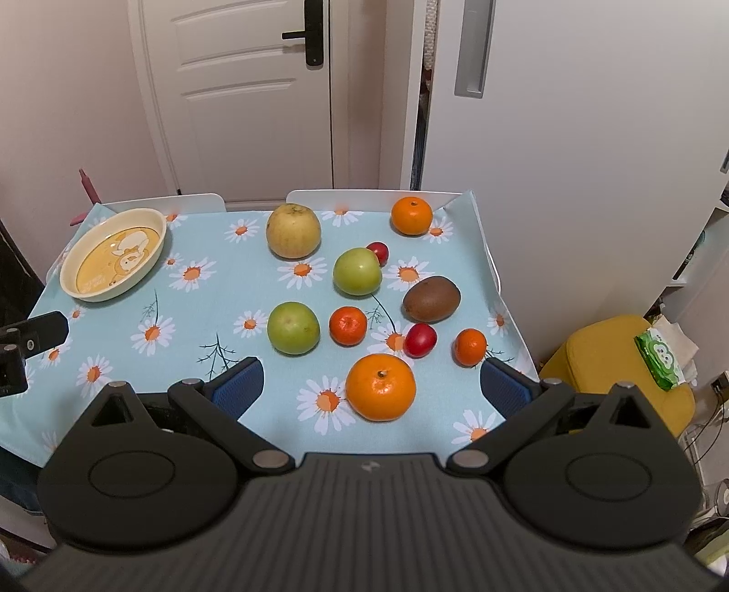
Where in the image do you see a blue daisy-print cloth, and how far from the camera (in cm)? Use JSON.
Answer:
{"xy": [205, 319], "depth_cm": 37.0}

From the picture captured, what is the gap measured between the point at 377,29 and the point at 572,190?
909 millimetres

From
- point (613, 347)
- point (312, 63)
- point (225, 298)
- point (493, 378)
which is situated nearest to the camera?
point (493, 378)

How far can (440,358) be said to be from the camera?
0.345 metres

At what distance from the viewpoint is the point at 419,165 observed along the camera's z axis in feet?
1.802

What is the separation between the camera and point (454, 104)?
467 millimetres

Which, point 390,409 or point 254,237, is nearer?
point 390,409

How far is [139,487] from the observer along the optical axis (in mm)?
40

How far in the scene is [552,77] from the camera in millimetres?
417

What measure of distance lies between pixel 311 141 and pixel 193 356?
118.2 cm

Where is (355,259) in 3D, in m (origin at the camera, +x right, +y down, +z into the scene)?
(-0.014, -0.022, 0.377)

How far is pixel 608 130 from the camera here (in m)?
0.474

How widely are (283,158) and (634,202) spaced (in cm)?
129.5

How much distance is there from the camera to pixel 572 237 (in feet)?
2.182

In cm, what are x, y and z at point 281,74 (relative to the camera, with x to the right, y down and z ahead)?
(-33.0, -78.1, 110.2)

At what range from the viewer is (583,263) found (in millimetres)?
728

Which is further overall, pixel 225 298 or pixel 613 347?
pixel 613 347

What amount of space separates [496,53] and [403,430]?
51.6cm
